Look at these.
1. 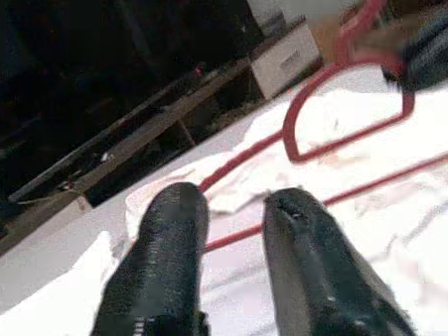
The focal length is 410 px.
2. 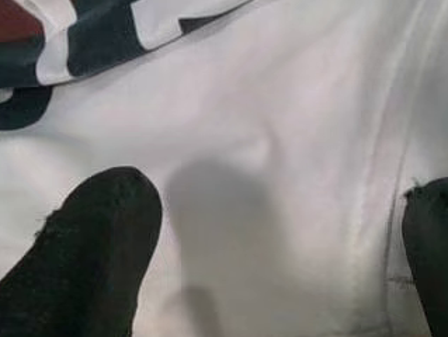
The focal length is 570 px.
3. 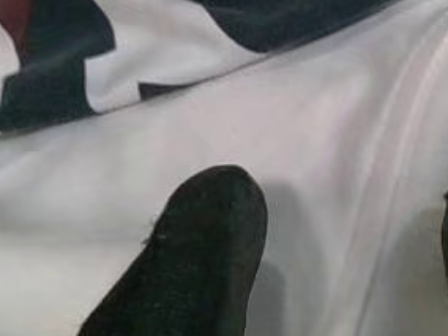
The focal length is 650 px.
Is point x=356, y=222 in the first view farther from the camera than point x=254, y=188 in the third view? yes
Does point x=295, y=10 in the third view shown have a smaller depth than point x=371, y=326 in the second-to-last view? no
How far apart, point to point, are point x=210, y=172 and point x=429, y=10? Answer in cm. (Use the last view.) roughly 6.2 cm
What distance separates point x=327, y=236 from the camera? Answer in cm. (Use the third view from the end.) roughly 7.6 cm
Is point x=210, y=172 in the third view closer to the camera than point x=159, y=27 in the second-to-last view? yes
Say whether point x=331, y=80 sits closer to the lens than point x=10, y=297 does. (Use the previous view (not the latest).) no
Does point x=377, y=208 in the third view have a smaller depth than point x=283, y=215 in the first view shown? no
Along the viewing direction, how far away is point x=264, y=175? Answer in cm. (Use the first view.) roughly 48.5 cm
